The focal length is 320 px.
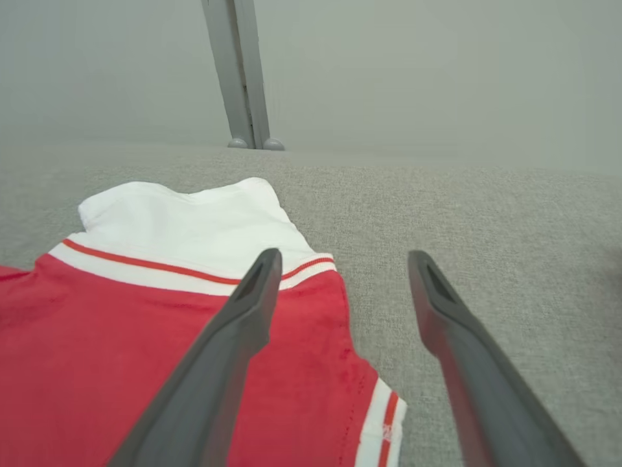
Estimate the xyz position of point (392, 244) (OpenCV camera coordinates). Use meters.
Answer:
(0.053, 0.007, 0.206)

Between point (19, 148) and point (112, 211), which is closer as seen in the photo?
point (112, 211)

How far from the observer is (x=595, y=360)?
0.144 m

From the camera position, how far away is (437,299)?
8.2 centimetres

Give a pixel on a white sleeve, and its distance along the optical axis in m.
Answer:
(190, 221), 0.216 m

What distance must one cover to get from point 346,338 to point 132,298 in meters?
0.111

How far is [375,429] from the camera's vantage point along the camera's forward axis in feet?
0.409

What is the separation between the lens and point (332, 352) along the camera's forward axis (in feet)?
0.474

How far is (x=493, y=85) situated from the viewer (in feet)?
1.631

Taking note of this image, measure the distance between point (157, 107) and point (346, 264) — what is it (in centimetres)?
57.0

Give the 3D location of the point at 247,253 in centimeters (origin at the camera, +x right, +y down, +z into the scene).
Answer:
(-3.8, 1.2, 19.4)

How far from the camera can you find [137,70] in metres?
0.563

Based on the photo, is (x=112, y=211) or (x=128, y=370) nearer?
(x=128, y=370)

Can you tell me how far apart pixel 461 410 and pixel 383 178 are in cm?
23.3

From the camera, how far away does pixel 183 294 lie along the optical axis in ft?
0.566

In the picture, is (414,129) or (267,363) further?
(414,129)

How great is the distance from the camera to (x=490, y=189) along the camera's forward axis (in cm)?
26.3

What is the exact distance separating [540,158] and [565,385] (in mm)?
568
